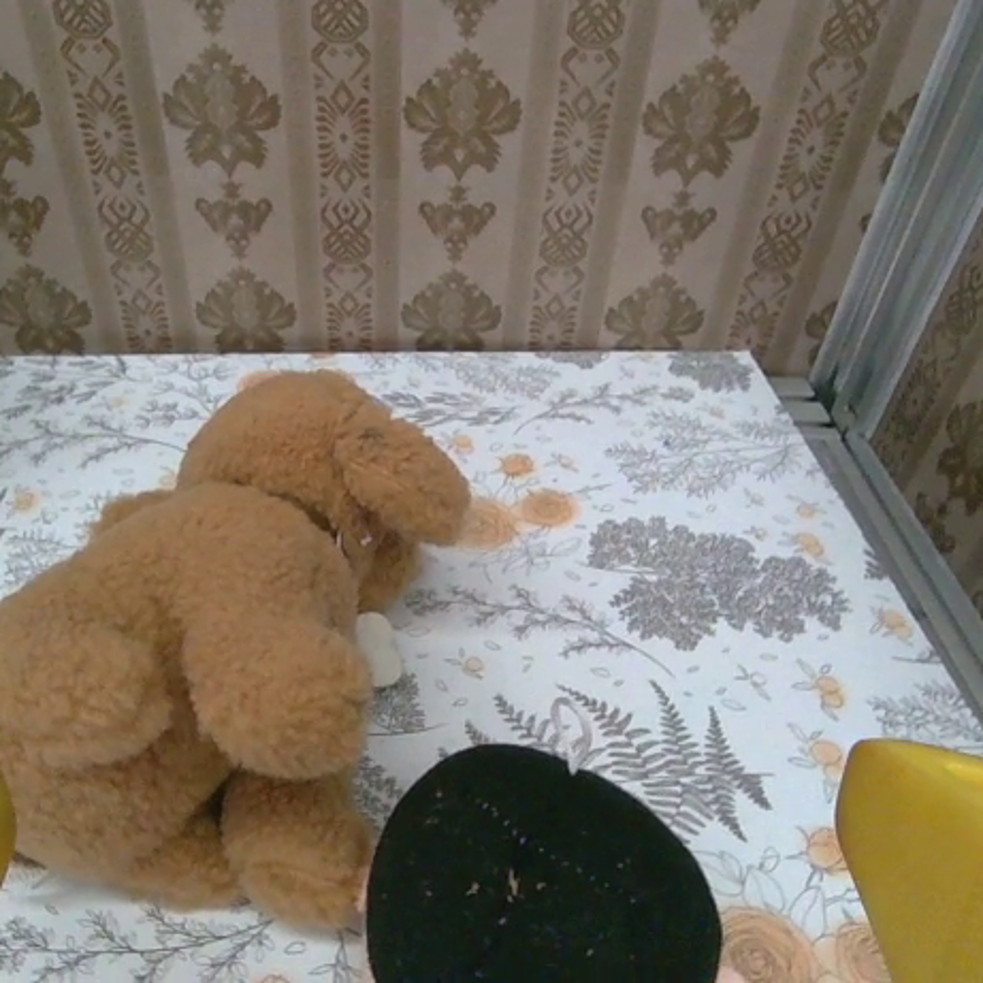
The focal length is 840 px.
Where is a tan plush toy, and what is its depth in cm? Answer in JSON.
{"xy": [165, 694], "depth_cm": 25.1}
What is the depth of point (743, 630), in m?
0.41
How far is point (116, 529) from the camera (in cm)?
30.4
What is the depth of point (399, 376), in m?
0.56
